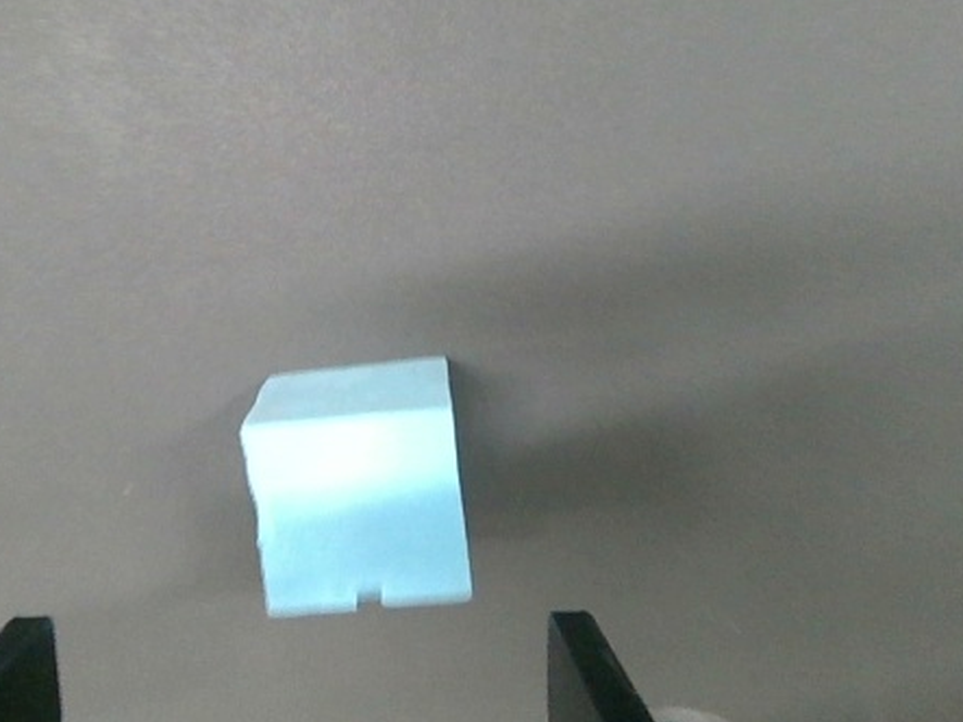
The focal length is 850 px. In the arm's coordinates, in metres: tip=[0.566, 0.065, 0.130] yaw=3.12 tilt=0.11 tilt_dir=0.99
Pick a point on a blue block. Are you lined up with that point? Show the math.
Blue block: pixel (348, 444)
Going straight down, the gripper lands at: (337, 528)
Offset right in the picture ≈ 0.003 m
Offset up in the picture ≈ 0.024 m
Picture right, in the arm's axes = (cos(yaw), sin(yaw)) = (cos(3.12), sin(3.12)) = (-1.000, 0.022)
Picture up, in the arm's axes = (-sin(yaw), cos(yaw)) = (-0.022, -1.000)
Move = offset right * picture right + offset up * picture up = 0.003 * (-1.000, 0.022) + 0.024 * (-0.022, -1.000) = (-0.004, -0.024) m
Target = tip + move = (0.566, 0.065) + (-0.004, -0.024) = (0.562, 0.041) m
Length of the move = sqrt((-0.004)^2 + (-0.024)^2) = 0.024 m
Lined up (within 0.02 m)? 0.024 >= 0.02, so no
